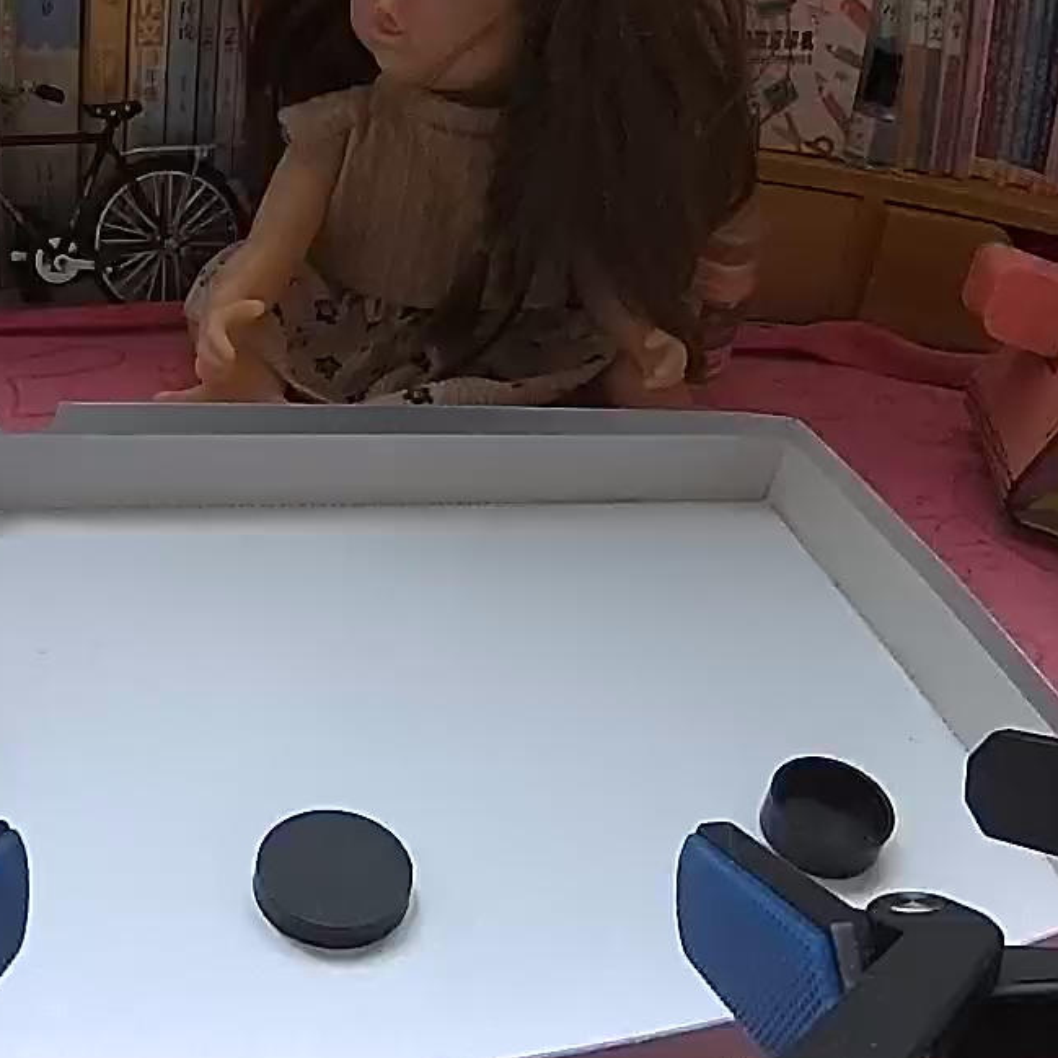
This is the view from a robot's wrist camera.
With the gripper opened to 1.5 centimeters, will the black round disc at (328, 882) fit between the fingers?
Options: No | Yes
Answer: No
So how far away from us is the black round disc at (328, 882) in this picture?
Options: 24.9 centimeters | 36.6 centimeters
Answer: 24.9 centimeters
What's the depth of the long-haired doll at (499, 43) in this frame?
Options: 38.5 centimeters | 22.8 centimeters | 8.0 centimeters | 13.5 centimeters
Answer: 38.5 centimeters
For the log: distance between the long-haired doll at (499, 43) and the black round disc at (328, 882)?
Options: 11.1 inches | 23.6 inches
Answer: 11.1 inches
